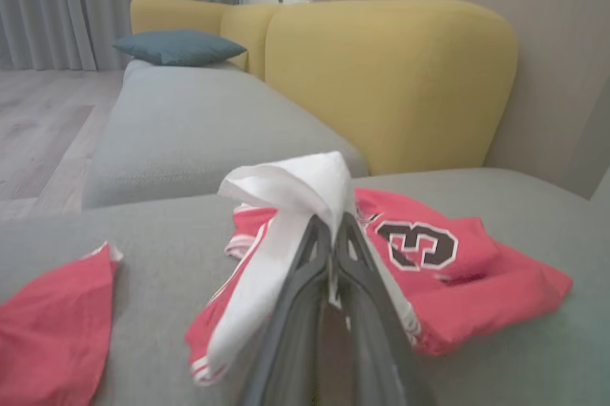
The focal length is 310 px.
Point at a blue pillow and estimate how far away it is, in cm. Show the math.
Position in the image: (185, 47)
Endpoints: (114, 47), (244, 47)
Apparent span = 244 − 114 = 130 px
Physical span ≈ 63.6 cm
Depth = focal length × physical span / apparent span = 310 × 63.6 / 130 = 151.7 cm
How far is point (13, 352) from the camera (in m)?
0.169
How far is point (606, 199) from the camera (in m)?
0.808
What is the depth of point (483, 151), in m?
0.793
